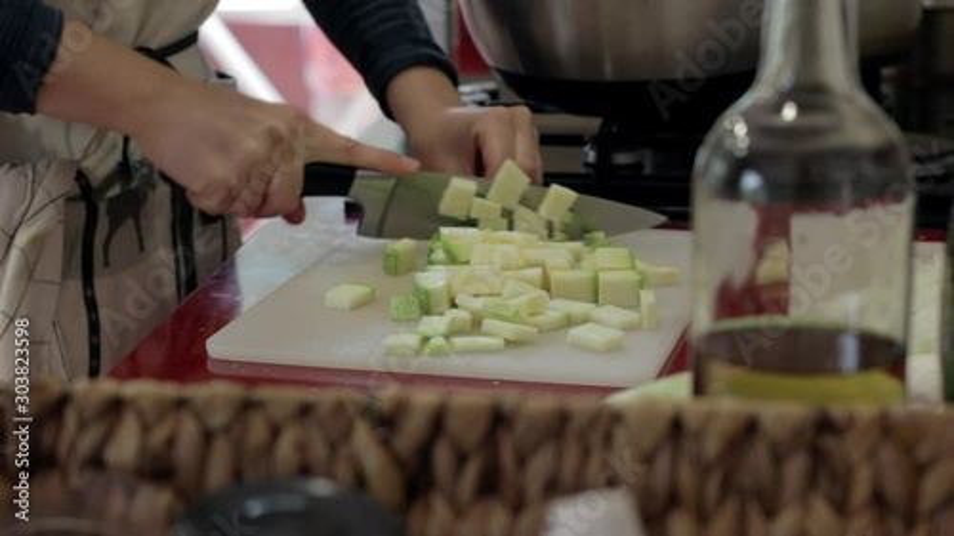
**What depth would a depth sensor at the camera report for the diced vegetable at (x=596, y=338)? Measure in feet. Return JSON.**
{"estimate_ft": 4.4}

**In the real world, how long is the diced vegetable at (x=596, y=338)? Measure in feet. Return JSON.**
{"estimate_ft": 0.1}

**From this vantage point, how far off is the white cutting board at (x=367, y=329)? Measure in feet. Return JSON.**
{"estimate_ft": 4.6}

